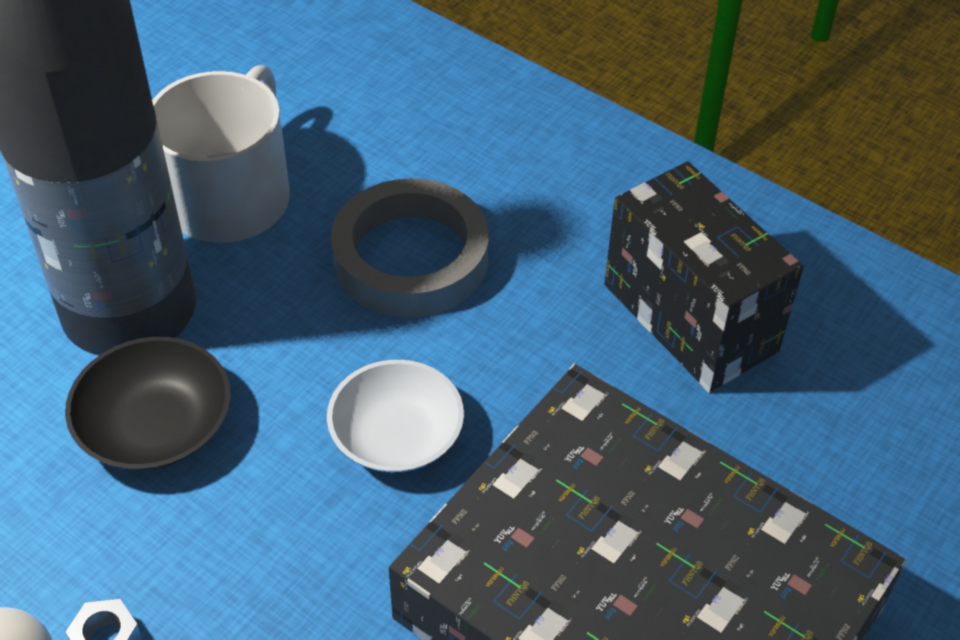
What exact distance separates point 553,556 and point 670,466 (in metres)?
0.087

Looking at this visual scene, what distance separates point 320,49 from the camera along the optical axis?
1.073m

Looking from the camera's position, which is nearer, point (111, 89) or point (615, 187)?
point (111, 89)

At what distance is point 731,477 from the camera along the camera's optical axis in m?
0.757

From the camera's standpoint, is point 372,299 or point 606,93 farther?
point 606,93

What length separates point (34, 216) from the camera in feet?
2.595

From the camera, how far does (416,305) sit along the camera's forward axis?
2.932 ft

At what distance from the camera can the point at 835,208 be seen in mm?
1862

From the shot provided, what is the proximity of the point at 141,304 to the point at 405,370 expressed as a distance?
0.544ft

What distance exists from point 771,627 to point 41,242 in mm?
462

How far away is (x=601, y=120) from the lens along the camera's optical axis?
3.363 ft

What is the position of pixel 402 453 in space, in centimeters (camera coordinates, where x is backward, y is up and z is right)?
(-83.0, -8.0, -4.6)

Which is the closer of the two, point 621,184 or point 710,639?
point 710,639

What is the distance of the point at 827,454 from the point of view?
2.749 feet

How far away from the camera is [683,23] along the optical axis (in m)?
2.108

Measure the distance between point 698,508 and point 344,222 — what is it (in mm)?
320

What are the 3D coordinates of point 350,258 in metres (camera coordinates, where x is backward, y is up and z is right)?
(-0.902, 0.040, -0.084)
